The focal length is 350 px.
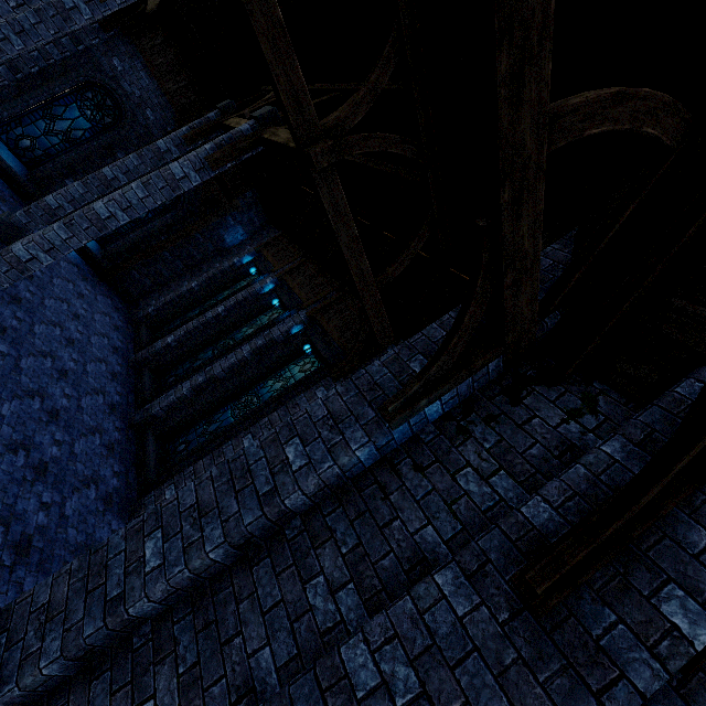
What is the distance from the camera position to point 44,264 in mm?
6898

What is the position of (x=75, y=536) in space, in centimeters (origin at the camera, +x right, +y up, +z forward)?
(-483, -320, 614)

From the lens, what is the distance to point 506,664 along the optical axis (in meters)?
1.96

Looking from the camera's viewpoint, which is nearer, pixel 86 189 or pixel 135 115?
pixel 86 189

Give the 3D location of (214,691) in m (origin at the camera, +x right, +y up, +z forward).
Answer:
(-1.00, -2.45, 2.56)

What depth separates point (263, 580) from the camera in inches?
116

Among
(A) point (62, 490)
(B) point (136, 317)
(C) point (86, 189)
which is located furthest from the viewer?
(B) point (136, 317)

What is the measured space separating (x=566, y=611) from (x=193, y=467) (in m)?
7.67

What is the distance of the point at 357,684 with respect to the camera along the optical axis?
211cm

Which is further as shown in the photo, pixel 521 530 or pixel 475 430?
pixel 475 430

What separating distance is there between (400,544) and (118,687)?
8.16 ft

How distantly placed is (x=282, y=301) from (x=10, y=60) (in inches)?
403

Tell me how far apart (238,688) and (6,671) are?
203cm

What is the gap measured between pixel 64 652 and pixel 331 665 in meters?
2.29

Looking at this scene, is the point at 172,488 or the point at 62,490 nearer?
the point at 62,490

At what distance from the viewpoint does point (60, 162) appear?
11.7 meters

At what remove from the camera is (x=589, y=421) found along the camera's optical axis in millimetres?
2953

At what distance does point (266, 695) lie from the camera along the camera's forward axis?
2445 millimetres

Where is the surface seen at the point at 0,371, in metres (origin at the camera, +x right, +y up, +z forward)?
(-6.77, -0.35, 6.79)

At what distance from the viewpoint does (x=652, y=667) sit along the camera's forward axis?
1784 mm

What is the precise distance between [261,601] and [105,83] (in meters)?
15.2

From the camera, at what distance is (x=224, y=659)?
2.67 m

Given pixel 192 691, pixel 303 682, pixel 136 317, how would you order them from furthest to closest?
pixel 136 317 > pixel 192 691 > pixel 303 682
